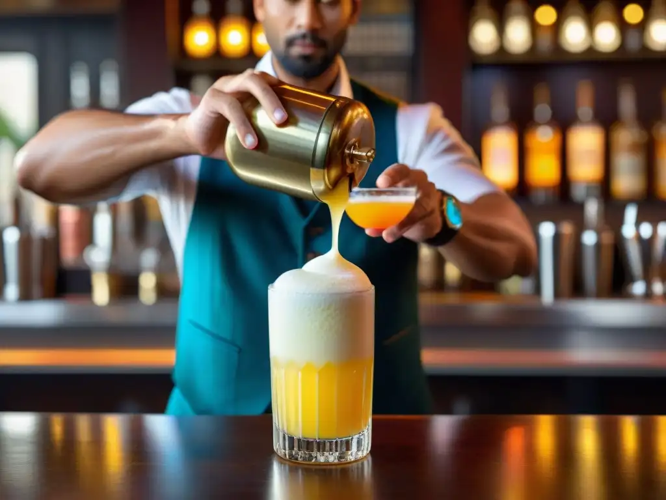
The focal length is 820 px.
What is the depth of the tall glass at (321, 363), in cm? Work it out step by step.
Opposite edges: (322, 293), (322, 464)
Real size ≈ 18.1 cm
Apparent size = 464 - 293 = 171 px
Distance = focal length * real size / apparent size = 820 * 18.1 / 171 = 86.8 cm
